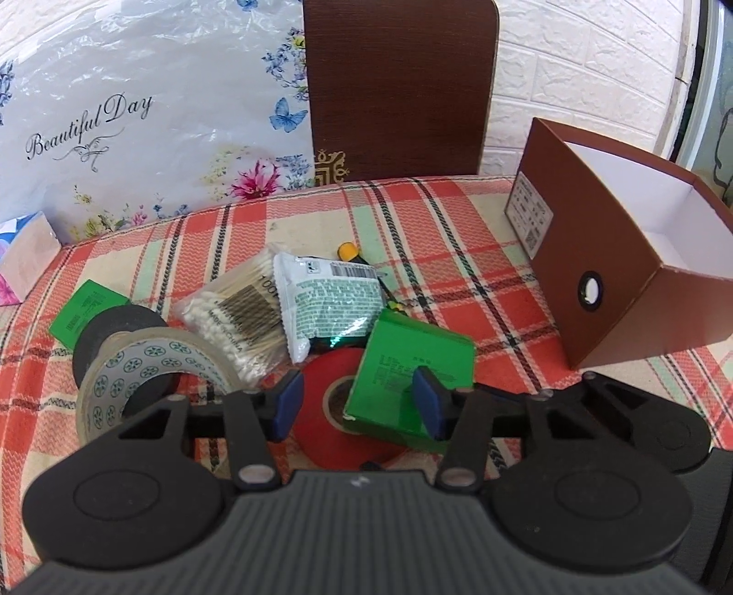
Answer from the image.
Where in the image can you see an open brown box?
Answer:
[618, 283]
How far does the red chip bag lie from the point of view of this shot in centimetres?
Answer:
This photo doesn't show any red chip bag.
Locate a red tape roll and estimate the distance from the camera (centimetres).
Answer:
[320, 424], 16.6 centimeters
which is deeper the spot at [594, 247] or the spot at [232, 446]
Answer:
The spot at [594, 247]
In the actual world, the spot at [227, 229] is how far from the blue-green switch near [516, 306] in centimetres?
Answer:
I don't see any blue-green switch in this image.
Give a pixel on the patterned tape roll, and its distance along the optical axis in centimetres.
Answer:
[137, 374], 16.0 centimeters
